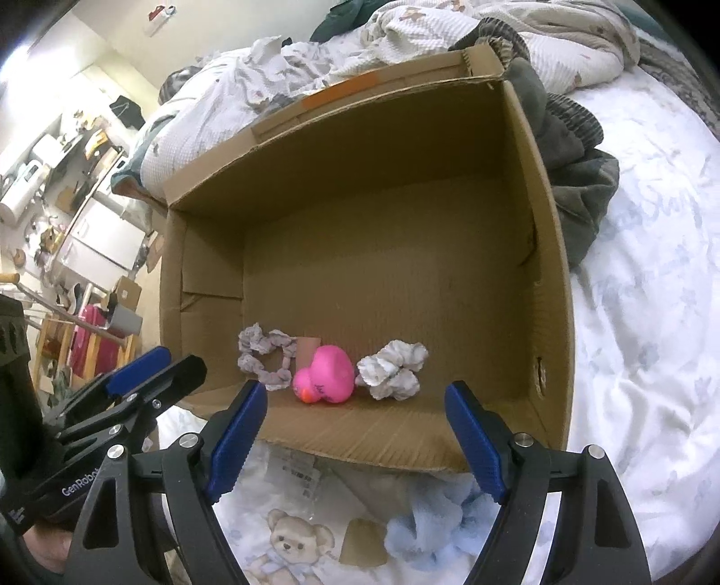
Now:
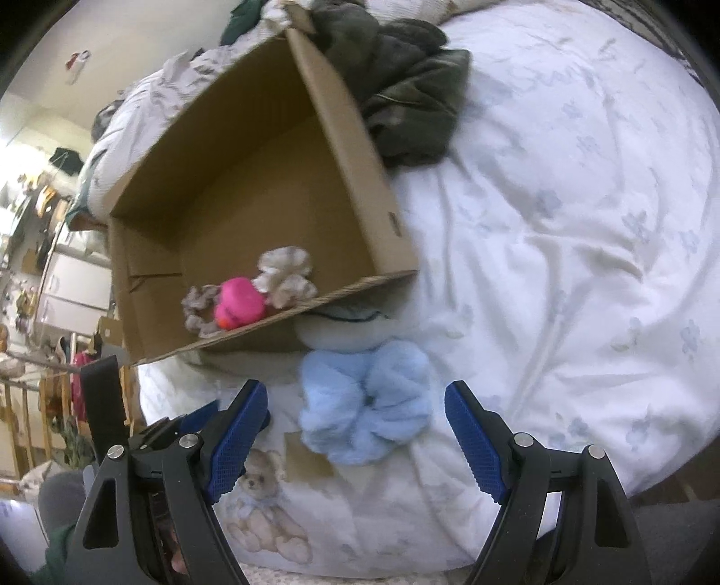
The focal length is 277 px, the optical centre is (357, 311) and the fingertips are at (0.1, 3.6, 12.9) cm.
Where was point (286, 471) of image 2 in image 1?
[341, 553]
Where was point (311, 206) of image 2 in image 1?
[437, 293]
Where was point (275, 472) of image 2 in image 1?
[320, 545]
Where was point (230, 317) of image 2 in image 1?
[317, 394]
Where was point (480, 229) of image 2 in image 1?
[591, 367]
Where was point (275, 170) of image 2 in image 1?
[398, 228]
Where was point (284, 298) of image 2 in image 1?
[386, 392]
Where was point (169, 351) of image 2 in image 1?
[213, 388]
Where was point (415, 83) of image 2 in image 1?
[582, 194]
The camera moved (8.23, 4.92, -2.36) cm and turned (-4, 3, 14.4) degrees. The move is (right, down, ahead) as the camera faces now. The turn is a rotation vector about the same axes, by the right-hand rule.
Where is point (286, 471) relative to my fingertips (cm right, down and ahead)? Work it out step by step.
Match in image 1: (341, 553)
Lens distortion: too large to triangulate
Estimated depth: about 19.3 cm
Right of the camera: about -5.7 cm
Down from the camera: about 13.0 cm
From the fingertips = (right, down, depth) - fingertips = (-5.7, 13.0, 19.3) - (0.1, 3.6, 12.9) = (-5.8, 9.4, 6.4) cm
Between the fingers? no
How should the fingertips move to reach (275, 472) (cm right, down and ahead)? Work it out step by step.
Match in image 1: (320, 545)
Lens distortion: too large to triangulate
Estimated depth: about 21.2 cm
Right of the camera: about -7.4 cm
Down from the camera: about 14.5 cm
From the fingertips = (right, down, depth) - fingertips = (-7.4, 14.5, 21.2) - (0.1, 3.6, 12.9) = (-7.5, 10.9, 8.3) cm
Between the fingers? no
